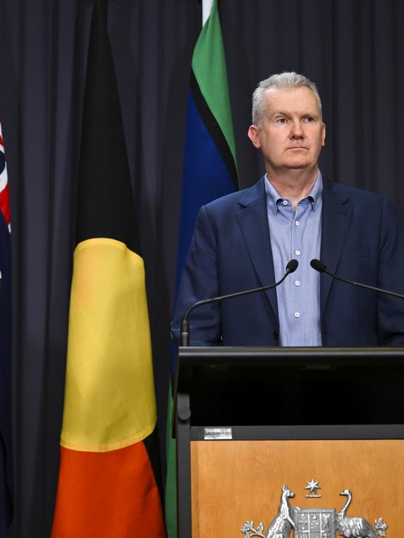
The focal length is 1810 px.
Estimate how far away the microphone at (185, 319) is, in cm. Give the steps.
Edge pixels: (179, 341), (298, 262)
Actual size across the line of sight ≈ 34.3 cm
Size in pixels = √((298 - 179)² + (341 - 262)²) = 143 px
Distance from the camera = focal length × actual size / size in pixels = 1810 × 34.3 / 143 = 434.1 cm
